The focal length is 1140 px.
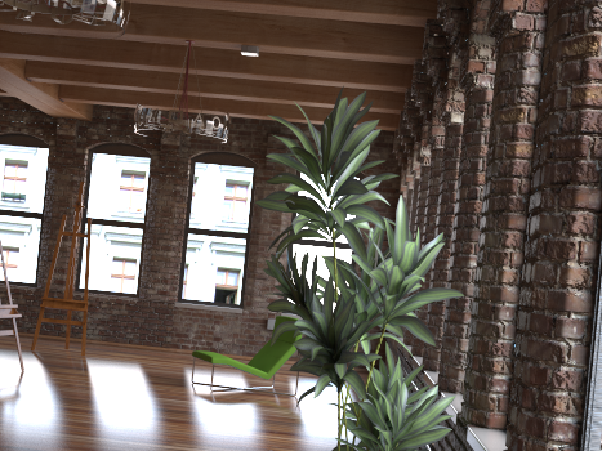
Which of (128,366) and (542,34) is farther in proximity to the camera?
(128,366)

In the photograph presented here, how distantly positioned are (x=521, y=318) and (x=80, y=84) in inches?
384

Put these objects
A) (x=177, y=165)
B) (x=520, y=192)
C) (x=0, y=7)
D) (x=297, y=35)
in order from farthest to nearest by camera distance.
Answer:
(x=177, y=165) → (x=297, y=35) → (x=0, y=7) → (x=520, y=192)

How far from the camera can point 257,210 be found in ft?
52.1

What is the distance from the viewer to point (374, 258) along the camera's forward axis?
5.40 metres

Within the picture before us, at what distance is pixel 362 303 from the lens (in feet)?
17.5

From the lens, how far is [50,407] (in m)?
9.00

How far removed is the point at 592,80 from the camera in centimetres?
346

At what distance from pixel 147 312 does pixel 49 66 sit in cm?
443

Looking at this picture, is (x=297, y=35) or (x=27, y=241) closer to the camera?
(x=297, y=35)

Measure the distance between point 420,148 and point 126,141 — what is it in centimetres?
624

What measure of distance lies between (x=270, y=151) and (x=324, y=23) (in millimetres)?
6168

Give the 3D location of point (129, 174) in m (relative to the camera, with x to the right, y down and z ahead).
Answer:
(-2.43, -0.72, 16.11)

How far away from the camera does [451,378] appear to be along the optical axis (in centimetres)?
640

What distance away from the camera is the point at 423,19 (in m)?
8.10

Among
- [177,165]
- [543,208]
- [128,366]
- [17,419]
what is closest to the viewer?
[543,208]

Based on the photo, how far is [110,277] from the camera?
16039 millimetres

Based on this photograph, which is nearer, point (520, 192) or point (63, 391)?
point (520, 192)

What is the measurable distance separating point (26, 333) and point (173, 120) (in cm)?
759

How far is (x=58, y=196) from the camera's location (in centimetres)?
1596

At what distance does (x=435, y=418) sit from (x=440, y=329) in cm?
293

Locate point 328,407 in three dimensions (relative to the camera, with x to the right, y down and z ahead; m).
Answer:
(0.26, 1.76, 10.97)

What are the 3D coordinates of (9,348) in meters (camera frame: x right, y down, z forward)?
(-3.54, 1.49, 13.72)
